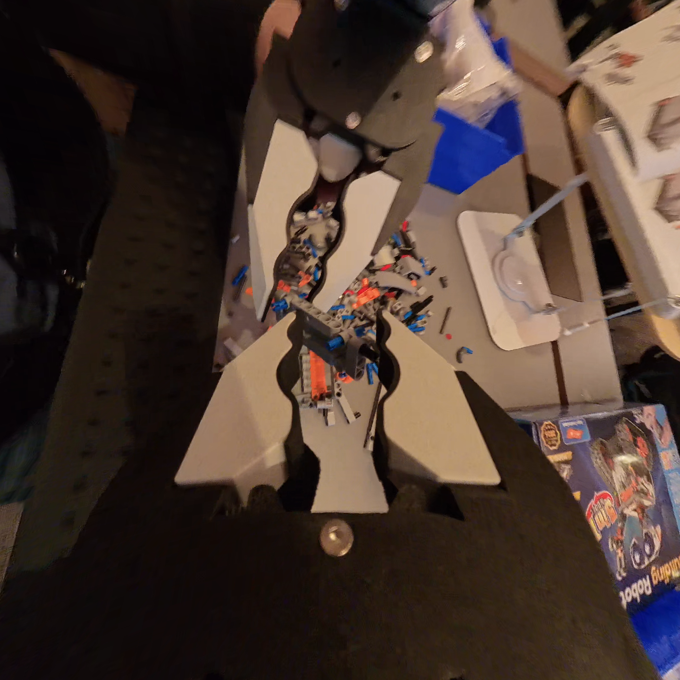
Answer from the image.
### Tell me by how much the point at 136,76 is farther from the camera than the point at 29,571. Tell me briefly.
Looks like 0.094 m.

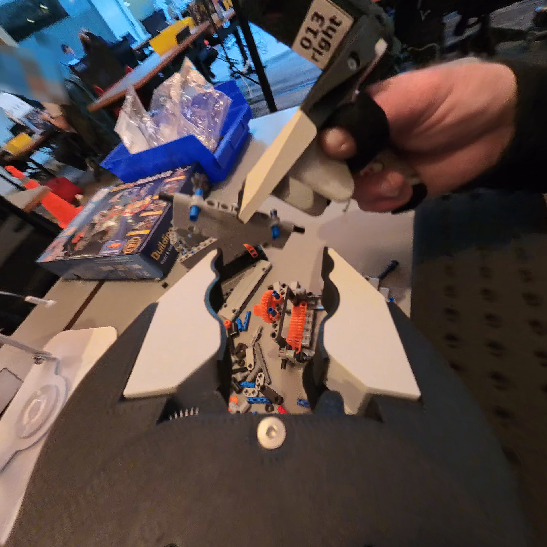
### Tell me by how much the point at 124,73 is farther from the camera than the point at 517,33. Tell me briefly.
Looks like 1.174 m.

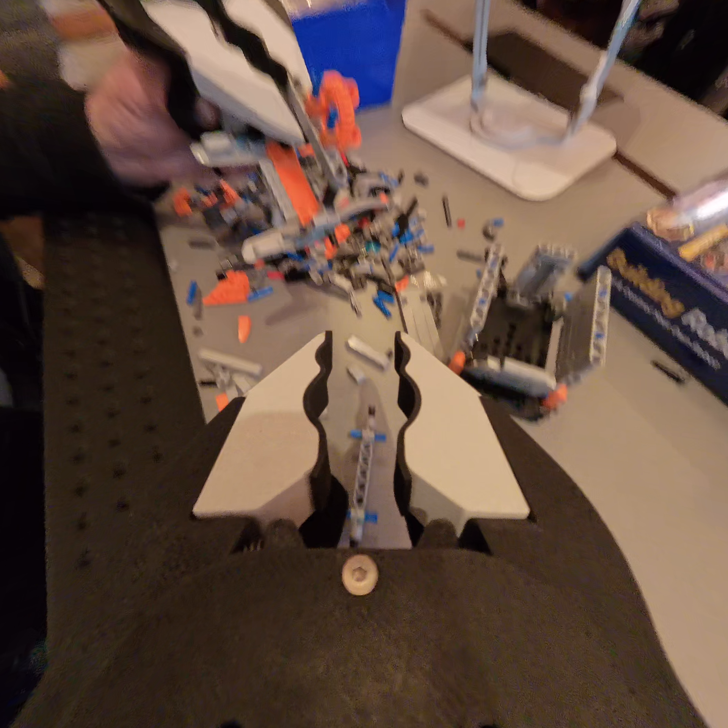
### Tell me by how much the point at 237,286 is farther from the camera than the point at 92,471. Tell me briefly.
Looks like 0.081 m.

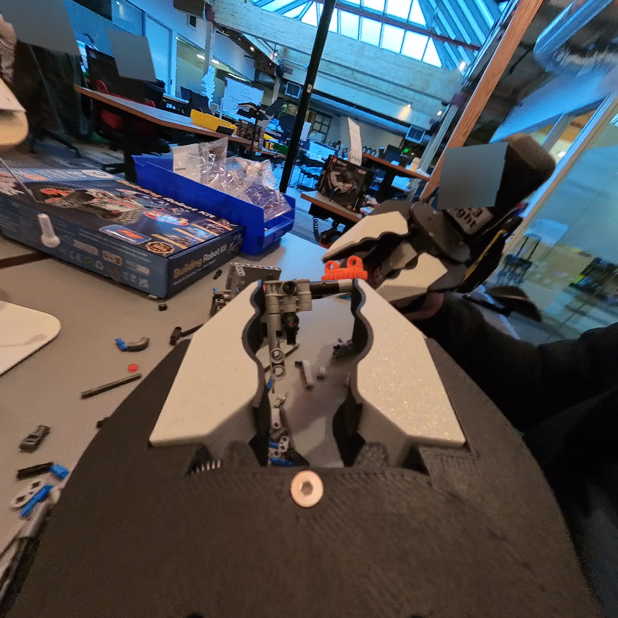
### Tell me by how much the point at 55,157 is farther from the camera than the point at 15,522. Tell me briefly.
Looks like 2.526 m.

